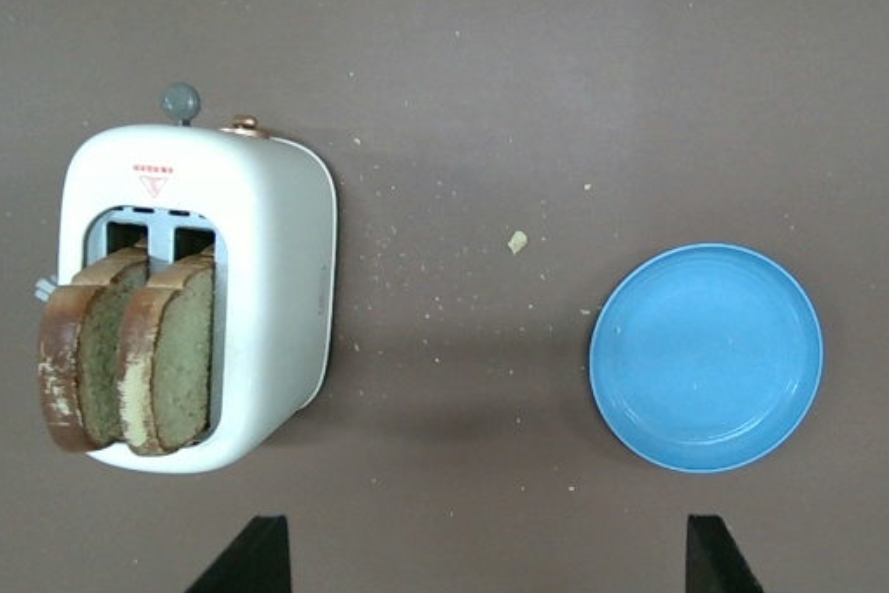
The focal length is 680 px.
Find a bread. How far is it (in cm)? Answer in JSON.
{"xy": [80, 324], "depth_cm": 35.2}
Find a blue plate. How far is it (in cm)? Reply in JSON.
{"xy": [707, 353], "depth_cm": 58.4}
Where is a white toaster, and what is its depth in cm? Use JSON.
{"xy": [242, 190], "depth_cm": 40.7}
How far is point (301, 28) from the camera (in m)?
0.549
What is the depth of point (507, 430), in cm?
59.4
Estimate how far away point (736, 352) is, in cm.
58.3
